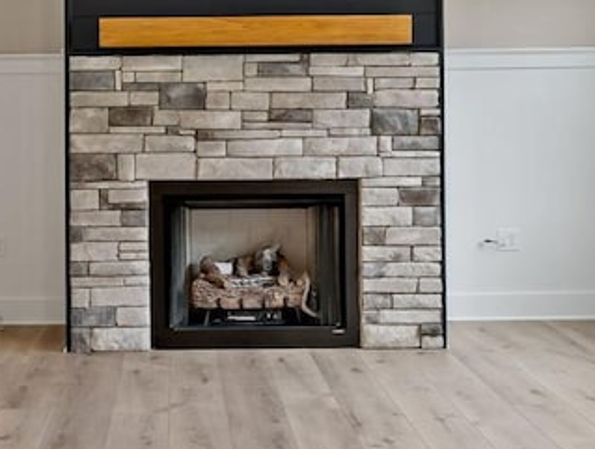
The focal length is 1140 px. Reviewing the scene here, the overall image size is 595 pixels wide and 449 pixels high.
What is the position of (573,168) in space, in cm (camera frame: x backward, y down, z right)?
(-626, -30, 147)

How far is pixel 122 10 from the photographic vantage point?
5439 mm

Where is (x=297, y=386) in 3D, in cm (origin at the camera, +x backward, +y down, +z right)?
(-476, 67, 0)

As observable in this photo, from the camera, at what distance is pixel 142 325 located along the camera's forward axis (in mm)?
5466

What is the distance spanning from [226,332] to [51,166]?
1398mm

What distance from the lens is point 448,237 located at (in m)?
6.23

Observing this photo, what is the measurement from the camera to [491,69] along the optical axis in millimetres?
6188

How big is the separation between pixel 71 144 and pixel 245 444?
209 cm

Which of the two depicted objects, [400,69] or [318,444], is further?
[400,69]

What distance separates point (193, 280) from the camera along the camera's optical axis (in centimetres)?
567

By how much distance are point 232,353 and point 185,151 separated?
0.98 meters

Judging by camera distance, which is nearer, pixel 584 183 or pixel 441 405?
pixel 441 405

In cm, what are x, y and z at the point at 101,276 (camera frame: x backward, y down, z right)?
(-545, 25, -94)

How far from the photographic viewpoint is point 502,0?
6.20 meters

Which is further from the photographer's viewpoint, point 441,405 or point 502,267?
point 502,267

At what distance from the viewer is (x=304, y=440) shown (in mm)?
3955

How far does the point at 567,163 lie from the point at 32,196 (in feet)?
9.42

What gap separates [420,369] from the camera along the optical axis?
16.7 ft

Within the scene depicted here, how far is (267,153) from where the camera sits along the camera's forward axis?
5.47m

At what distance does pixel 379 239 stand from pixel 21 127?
6.60 feet

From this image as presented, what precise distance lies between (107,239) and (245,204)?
0.69 meters
